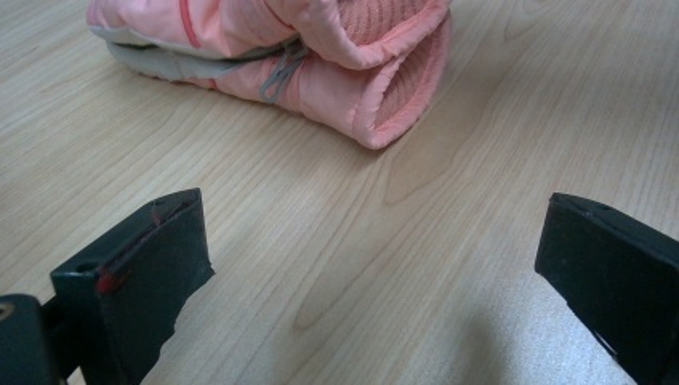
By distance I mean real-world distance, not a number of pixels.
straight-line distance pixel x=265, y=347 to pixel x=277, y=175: 7.3 cm
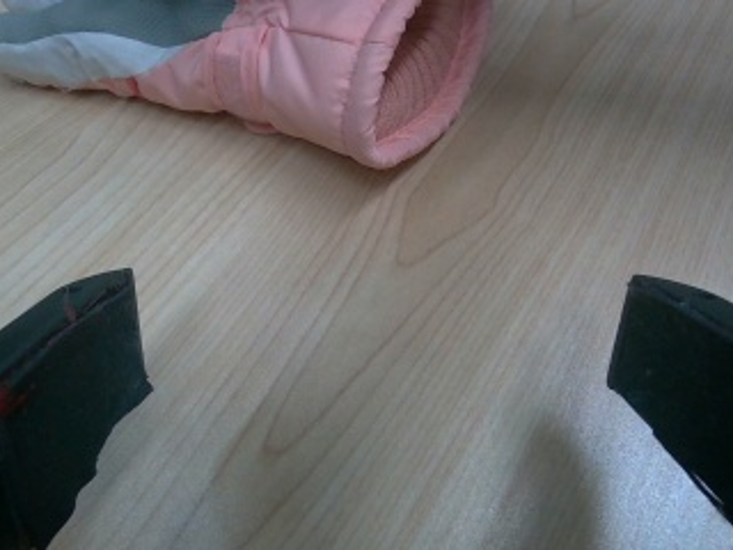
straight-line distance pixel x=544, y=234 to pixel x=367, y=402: 6.7 cm
